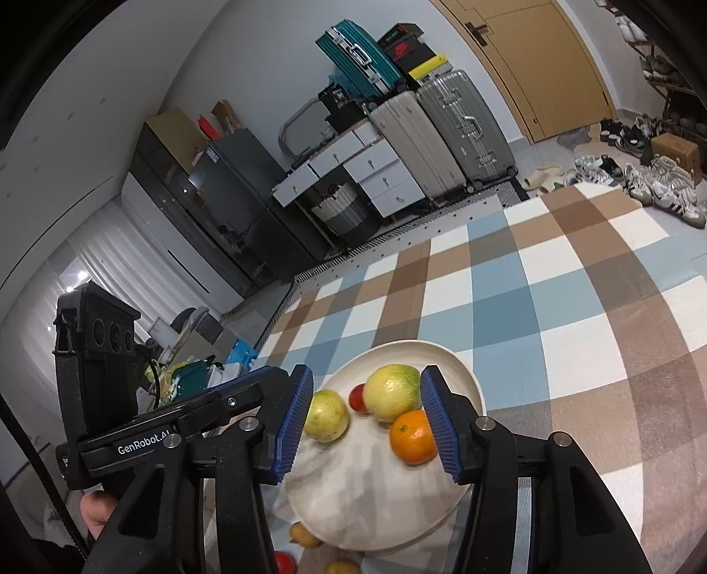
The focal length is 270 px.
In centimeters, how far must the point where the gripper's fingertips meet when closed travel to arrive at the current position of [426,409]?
3.4

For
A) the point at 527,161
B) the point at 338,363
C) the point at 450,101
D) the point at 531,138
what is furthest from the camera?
the point at 531,138

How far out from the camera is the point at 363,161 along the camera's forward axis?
1591 millimetres

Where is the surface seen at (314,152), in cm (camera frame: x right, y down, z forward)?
(-38.4, -112.1, 172.4)

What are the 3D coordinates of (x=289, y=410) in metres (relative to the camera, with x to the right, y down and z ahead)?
(-0.026, 0.036, 0.085)

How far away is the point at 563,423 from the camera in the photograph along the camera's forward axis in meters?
0.139

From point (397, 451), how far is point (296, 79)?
2454 mm

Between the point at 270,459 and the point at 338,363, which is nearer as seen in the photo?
the point at 270,459

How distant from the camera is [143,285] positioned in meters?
2.599

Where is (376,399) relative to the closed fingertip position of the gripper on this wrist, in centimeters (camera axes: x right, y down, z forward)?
(0.6, 3.8, 7.8)

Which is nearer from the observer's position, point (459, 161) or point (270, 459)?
point (270, 459)

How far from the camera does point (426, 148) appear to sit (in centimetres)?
142.3

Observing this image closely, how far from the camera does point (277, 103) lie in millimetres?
1748

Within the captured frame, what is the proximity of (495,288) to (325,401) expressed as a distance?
0.212 m

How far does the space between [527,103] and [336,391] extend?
7.426 ft

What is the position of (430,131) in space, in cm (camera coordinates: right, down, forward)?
(37.4, -103.3, 133.9)

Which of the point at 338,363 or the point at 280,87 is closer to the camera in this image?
the point at 338,363

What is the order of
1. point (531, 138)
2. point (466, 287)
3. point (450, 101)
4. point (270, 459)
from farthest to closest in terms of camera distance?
point (531, 138) → point (450, 101) → point (466, 287) → point (270, 459)

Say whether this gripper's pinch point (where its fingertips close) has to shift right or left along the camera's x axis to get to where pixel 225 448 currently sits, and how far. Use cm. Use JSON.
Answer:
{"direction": "left", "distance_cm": 4.2}

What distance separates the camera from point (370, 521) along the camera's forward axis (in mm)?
166

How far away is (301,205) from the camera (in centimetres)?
203.7

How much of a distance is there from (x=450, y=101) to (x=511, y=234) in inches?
54.06

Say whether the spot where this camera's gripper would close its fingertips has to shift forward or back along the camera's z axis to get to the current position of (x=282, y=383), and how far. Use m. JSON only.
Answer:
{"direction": "forward", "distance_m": 0.030}

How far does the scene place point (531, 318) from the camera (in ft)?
0.717

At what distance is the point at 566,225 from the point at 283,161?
247.4 centimetres

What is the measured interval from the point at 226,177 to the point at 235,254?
97.3 centimetres

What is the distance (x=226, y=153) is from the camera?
1.711 metres
